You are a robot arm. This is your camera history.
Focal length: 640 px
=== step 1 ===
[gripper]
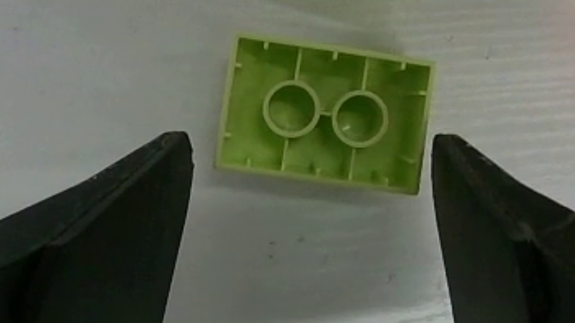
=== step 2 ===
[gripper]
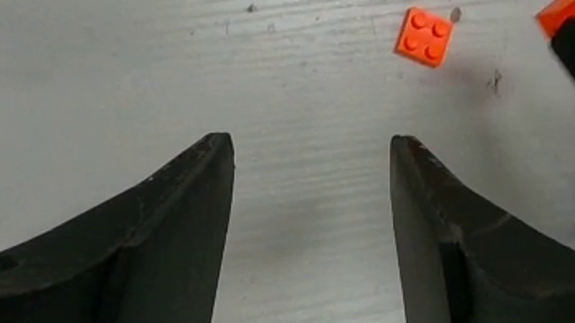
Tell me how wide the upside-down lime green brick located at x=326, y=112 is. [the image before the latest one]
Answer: 3.0 cm
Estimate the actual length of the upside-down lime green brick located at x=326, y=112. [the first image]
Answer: 4.7 cm
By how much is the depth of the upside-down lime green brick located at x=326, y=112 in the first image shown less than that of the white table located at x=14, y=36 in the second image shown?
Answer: 3.7 cm
